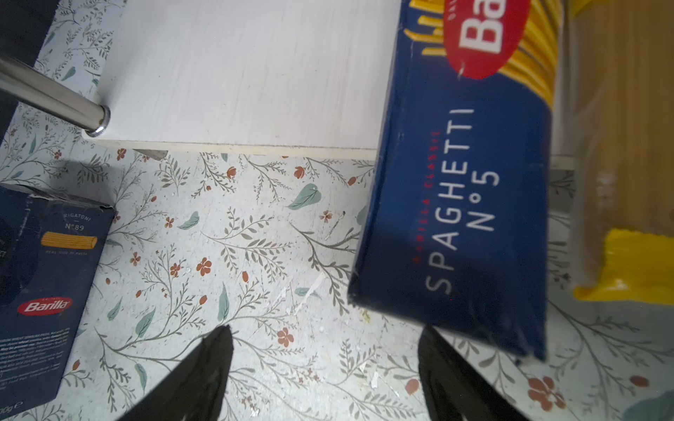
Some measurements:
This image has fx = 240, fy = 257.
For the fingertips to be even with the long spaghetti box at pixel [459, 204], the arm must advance 16 mm.
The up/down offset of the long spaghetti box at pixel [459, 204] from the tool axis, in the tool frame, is 48 mm up.
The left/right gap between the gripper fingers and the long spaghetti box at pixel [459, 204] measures 51 mm right.
